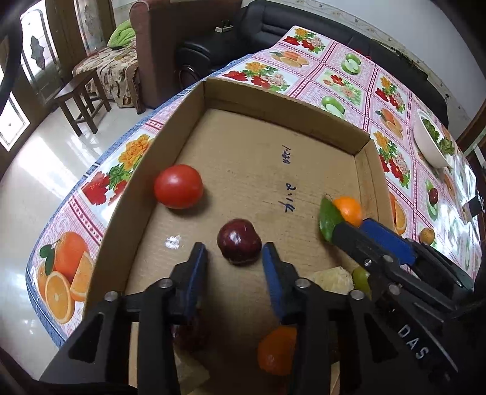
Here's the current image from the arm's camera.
Suppose the image is mirrored top-to-bottom; is the green fruit at (361,276) then positioned higher in it than the red tomato at (178,186)?
=> yes
If the robot turned its wrist camera as little as possible so that the green leaf just slipped out of view, would it turn left or right?
=> left
If you swept your gaze across the photo from one side edge to the other, which edge, right or left, should you start from to reach the green leaf as late as possible?
=> left
If a divider is placed between the green fruit at (361,276) and the dark red apple, on which side of it in the image does the dark red apple end up, right or left?
=> left
Splitting the image with a vertical line between the orange at (348,210) and the dark red apple, is the orange at (348,210) in the left or right part?
=> right
When the red tomato at (178,186) is pulled away from the orange at (348,210), which side of the red tomato at (178,186) goes last, right or left?
=> right
